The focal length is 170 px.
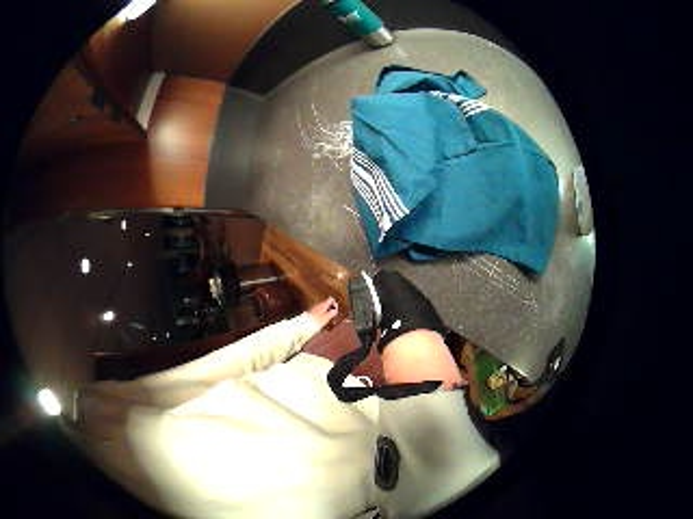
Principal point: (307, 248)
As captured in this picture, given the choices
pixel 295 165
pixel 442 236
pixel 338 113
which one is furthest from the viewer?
pixel 295 165

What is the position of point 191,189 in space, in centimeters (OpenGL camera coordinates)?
(-52.6, 26.9, -64.2)

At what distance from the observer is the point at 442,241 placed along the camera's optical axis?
188 millimetres

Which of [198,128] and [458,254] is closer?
[458,254]

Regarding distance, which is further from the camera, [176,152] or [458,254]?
[176,152]

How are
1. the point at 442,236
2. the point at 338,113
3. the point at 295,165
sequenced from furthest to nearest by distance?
the point at 295,165
the point at 338,113
the point at 442,236

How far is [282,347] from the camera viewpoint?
11.72 inches

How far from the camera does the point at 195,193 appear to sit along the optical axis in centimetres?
66.2

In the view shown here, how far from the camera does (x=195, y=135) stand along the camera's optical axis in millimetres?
555

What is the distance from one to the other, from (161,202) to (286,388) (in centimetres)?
82.6

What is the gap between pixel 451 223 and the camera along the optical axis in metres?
0.175

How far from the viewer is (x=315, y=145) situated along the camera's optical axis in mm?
394

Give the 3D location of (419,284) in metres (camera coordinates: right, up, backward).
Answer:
(0.178, -0.058, -0.235)

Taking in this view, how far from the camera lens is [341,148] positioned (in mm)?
334

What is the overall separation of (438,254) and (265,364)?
0.346 meters

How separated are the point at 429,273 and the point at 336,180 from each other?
261 millimetres

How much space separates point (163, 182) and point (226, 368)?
759mm

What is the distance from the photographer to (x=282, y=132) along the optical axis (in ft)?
1.643

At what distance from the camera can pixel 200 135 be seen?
0.567m

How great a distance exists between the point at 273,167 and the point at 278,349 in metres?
0.545

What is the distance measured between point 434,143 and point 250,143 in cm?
76.0

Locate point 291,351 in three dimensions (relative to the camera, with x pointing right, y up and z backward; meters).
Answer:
(-0.033, -0.212, -0.309)
